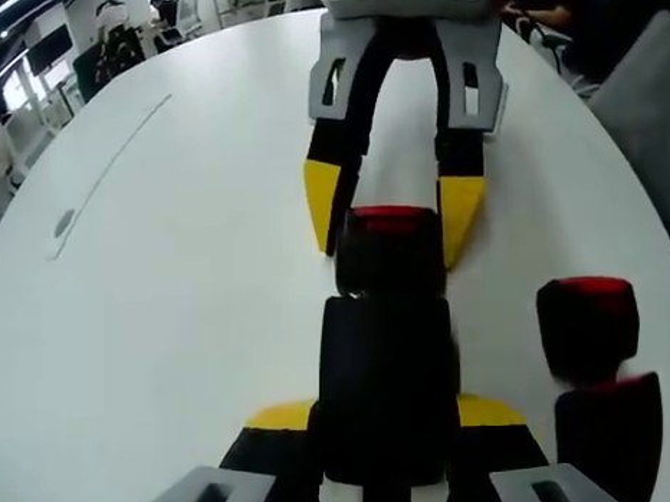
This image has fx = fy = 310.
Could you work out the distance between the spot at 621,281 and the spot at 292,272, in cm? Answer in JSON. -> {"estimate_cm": 17.6}
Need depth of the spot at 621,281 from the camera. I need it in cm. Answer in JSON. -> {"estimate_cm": 9.9}
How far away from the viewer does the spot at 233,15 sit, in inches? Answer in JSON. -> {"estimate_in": 126.2}
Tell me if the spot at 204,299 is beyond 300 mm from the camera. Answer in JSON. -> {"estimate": false}
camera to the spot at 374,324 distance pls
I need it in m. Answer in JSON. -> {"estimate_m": 0.107}
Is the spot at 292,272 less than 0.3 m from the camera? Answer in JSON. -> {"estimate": true}
